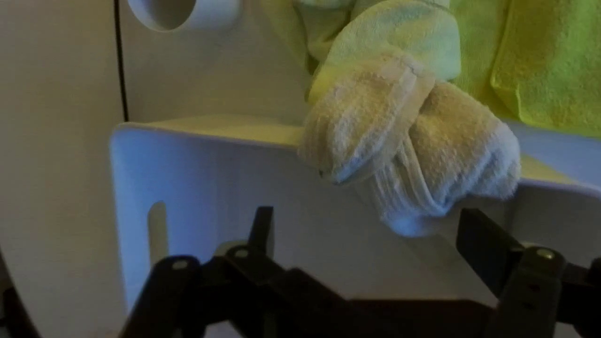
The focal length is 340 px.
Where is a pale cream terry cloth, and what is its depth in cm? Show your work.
Pixel: (404, 140)
Endpoints: (332, 85), (474, 195)
Size in pixels = √((474 - 332)² + (195 - 85)²) = 180 px
Actual size ≈ 12.0 cm
Depth = focal length × actual size / size in pixels = 340 × 12.0 / 180 = 22.7 cm
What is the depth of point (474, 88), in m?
0.343
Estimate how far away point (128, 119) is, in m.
0.511
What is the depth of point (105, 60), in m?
0.495
